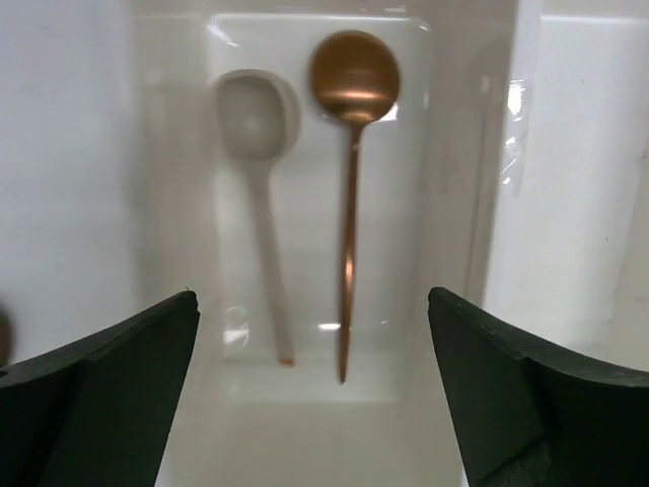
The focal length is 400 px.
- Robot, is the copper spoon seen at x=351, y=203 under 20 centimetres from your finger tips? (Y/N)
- Y.
